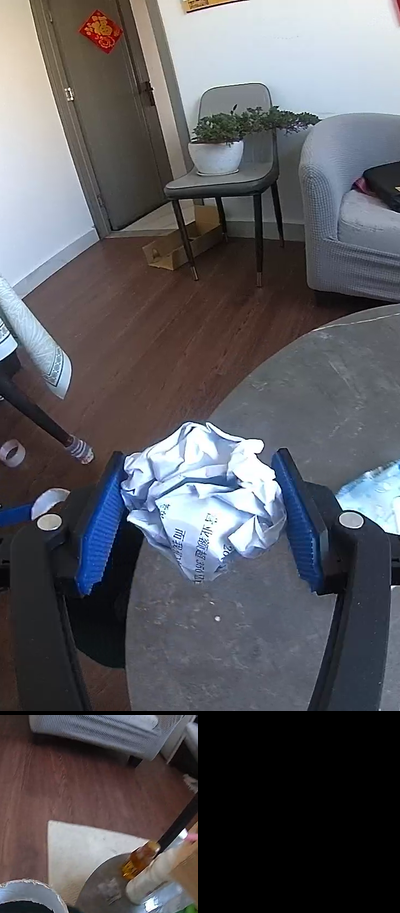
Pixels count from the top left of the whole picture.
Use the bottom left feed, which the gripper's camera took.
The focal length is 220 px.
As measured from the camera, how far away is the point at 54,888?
23.01 inches

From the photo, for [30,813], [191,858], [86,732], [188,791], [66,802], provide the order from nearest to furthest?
1. [191,858]
2. [30,813]
3. [66,802]
4. [86,732]
5. [188,791]

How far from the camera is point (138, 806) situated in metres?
1.052

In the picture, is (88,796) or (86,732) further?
(86,732)

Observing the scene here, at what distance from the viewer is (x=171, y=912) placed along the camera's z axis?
37.3cm

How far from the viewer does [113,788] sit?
3.472 feet

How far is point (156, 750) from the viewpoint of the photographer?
1.172m

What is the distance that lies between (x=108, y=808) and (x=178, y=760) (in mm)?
1000

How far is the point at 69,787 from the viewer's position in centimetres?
92.8

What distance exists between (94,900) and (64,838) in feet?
0.976

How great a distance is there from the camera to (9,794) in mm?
771

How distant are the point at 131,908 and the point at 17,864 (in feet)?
1.119

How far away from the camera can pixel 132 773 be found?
126.5 cm

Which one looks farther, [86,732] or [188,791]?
[188,791]

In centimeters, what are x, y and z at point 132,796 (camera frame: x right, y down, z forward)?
(17.0, -8.9, 108.7)

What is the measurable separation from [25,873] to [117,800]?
563 mm

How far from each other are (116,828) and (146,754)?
537mm

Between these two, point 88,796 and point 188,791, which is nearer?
point 88,796

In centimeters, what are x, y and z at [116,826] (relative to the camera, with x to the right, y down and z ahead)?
(6.8, 4.7, 87.8)

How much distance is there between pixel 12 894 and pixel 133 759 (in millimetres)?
1263

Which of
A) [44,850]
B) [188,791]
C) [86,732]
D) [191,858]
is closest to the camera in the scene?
[191,858]

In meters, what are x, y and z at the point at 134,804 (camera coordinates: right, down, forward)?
(0.169, -0.049, 1.045)

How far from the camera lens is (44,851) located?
2.158ft
